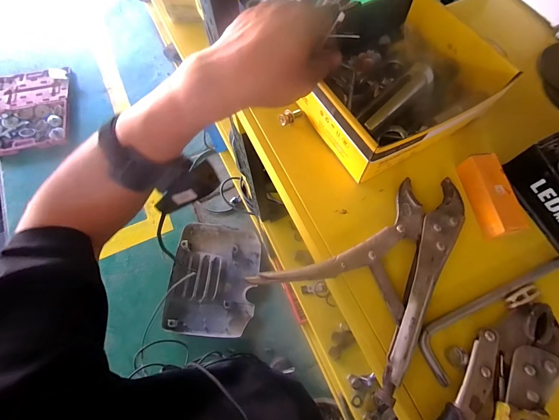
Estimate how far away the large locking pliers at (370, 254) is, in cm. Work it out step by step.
Opposite edges: (448, 178), (371, 419)
Physical span across the line of sight: about 24.1 cm
Span in the image = sqrt((448 - 371)^2 + (419 - 178)^2) = 253 px
Focal length: about 290 px
Depth = focal length * physical span / span in the image = 290 * 24.1 / 253 = 27.6 cm
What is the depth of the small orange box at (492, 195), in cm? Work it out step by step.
Opposite edges: (474, 154), (510, 234)
Physical span across the line of sight: about 8.7 cm
Span in the image = sqrt((510 - 474)^2 + (234 - 154)^2) = 88 px
Depth = focal length * physical span / span in the image = 290 * 8.7 / 88 = 28.7 cm
